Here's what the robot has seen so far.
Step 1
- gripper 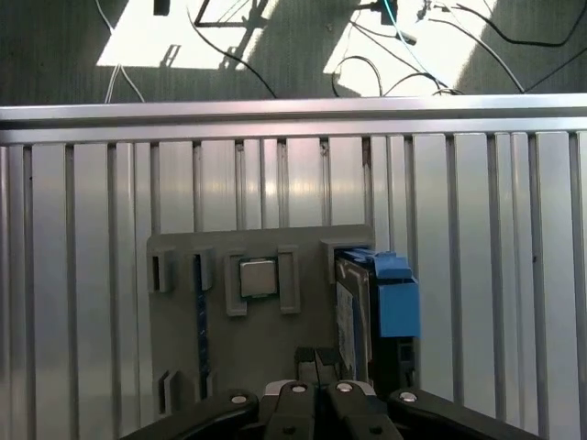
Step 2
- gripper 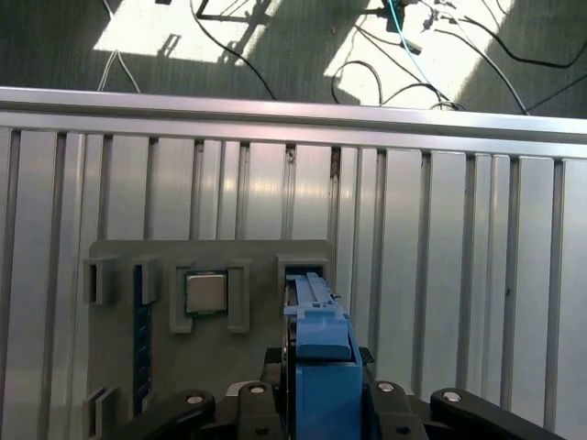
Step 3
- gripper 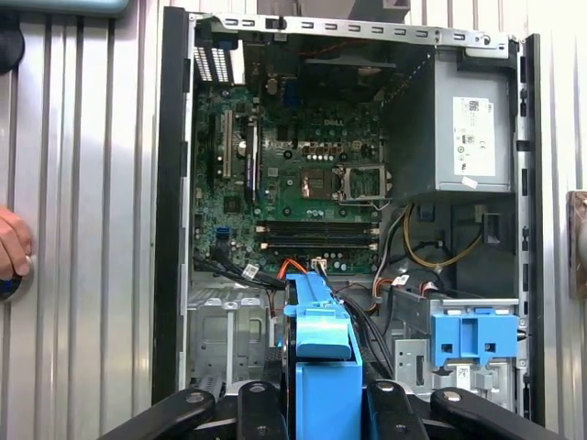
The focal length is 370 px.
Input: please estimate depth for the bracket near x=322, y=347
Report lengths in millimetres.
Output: Roughly 115 mm.
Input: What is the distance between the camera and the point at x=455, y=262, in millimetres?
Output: That's 490 mm.
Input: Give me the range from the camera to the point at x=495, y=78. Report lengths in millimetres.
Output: It's roughly 362 mm from the lens.
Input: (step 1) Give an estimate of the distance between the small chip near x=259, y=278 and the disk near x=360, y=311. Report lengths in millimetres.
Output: I'd say 137 mm.
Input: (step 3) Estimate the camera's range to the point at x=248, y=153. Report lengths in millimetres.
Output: Somewhere near 405 mm.
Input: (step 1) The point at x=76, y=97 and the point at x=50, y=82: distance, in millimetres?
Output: Roughly 102 mm.
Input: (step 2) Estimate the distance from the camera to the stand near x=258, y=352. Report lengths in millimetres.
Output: 303 mm, roughly.
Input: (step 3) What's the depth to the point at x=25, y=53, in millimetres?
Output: It's 475 mm away.
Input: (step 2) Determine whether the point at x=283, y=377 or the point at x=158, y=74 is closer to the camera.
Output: The point at x=283, y=377 is nearer.
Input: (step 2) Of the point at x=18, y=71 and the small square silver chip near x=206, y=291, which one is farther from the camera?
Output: The farther one is the point at x=18, y=71.
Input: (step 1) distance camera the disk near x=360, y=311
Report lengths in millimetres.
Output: Maybe 201 mm.
